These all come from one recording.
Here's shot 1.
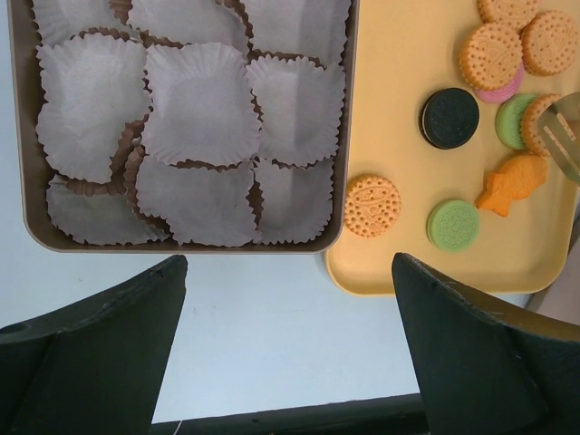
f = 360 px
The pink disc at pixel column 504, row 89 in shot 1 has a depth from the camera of 27.8 cm.
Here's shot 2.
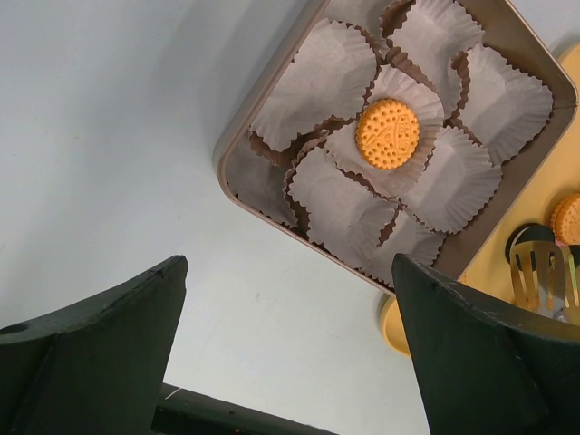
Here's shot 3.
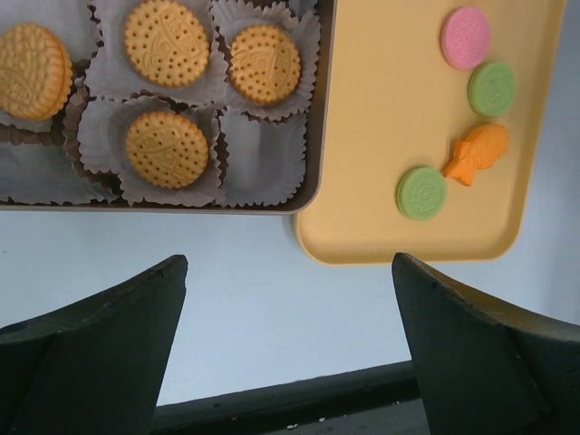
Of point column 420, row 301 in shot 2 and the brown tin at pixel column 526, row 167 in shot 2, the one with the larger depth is the brown tin at pixel column 526, row 167 in shot 2.
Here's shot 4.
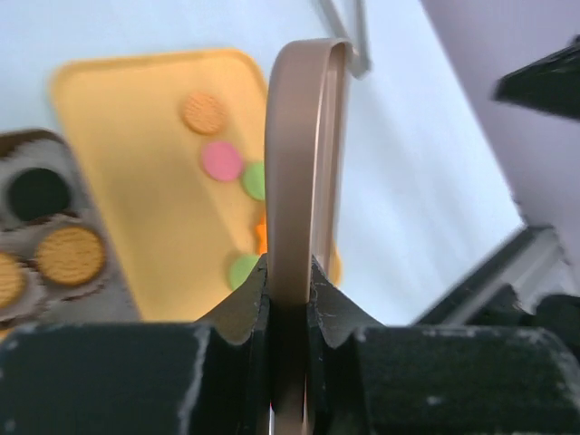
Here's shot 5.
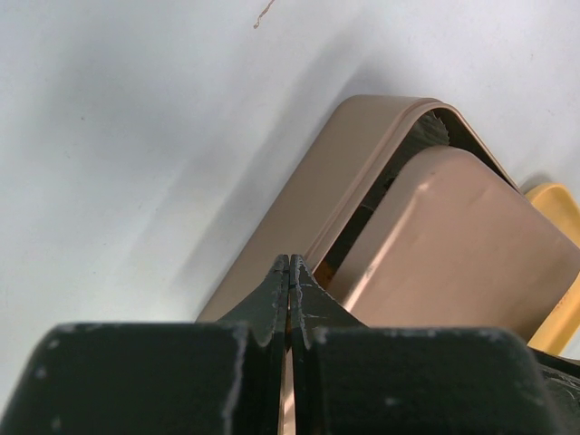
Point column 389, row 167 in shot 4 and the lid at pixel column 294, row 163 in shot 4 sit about 45.5 cm from each other.
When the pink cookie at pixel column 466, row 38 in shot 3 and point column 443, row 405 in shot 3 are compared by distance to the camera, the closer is point column 443, row 405 in shot 3.
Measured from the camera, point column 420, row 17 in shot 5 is 19.8 cm away.
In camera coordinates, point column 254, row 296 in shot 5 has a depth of 9.7 cm.
